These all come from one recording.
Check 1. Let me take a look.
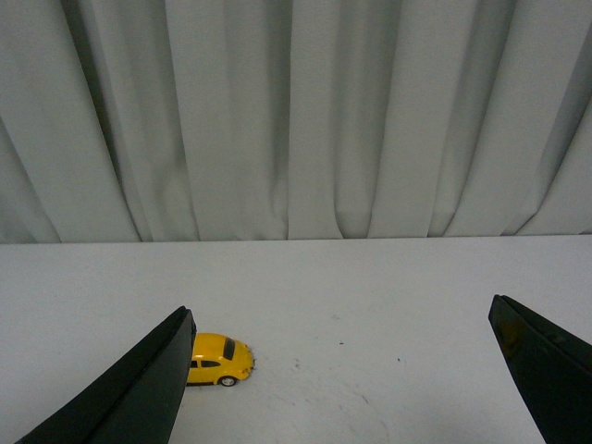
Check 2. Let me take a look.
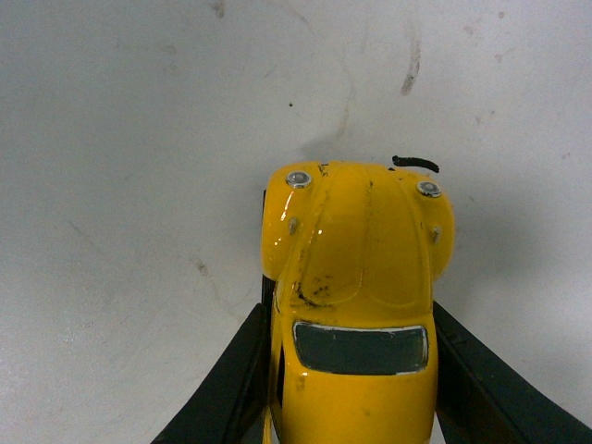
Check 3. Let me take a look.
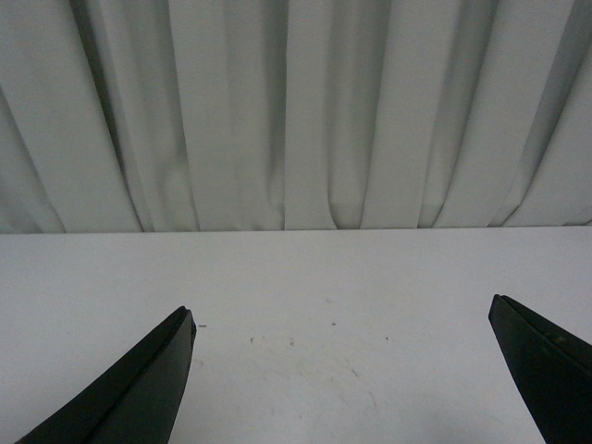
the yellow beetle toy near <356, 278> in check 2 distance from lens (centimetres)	7.7
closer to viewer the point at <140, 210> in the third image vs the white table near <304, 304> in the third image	white table near <304, 304> in the third image
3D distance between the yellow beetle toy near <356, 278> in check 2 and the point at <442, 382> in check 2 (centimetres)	3.1
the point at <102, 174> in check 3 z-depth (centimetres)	52.0
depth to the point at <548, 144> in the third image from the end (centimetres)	49.3
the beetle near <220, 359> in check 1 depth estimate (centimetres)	35.2
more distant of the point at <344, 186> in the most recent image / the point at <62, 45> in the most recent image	point at <344, 186> in the most recent image
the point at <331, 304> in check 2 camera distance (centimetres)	7.7
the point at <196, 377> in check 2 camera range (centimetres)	11.2
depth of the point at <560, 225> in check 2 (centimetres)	12.4
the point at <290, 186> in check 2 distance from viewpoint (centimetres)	8.1
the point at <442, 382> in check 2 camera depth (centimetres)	8.1
